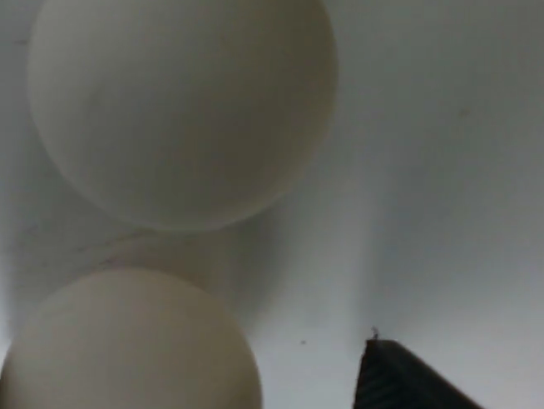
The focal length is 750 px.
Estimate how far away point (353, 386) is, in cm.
13.6
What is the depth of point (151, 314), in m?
0.105
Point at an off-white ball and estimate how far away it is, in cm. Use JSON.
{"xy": [129, 391], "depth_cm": 10.1}
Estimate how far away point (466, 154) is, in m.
0.122
